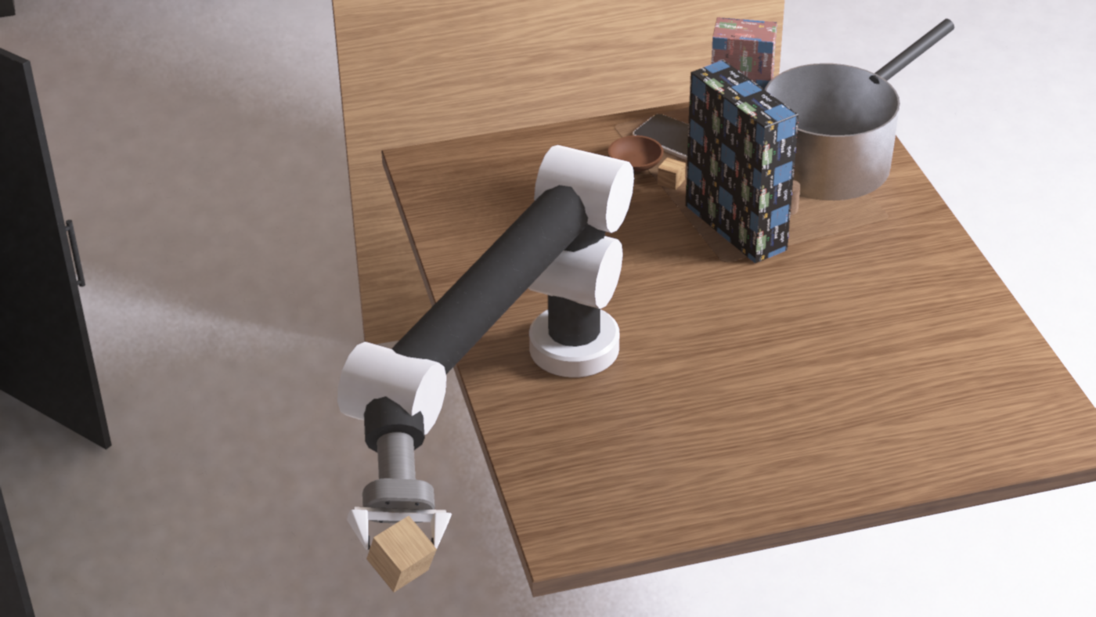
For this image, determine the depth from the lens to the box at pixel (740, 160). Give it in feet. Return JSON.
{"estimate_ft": 8.7}
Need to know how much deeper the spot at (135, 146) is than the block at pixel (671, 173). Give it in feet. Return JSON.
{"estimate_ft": 4.3}
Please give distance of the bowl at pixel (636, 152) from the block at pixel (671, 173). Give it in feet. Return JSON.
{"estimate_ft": 0.3}
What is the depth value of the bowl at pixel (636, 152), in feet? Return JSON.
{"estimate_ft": 9.6}
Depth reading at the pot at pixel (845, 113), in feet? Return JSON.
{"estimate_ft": 9.7}
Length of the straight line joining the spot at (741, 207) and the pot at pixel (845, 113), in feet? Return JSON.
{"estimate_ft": 1.2}
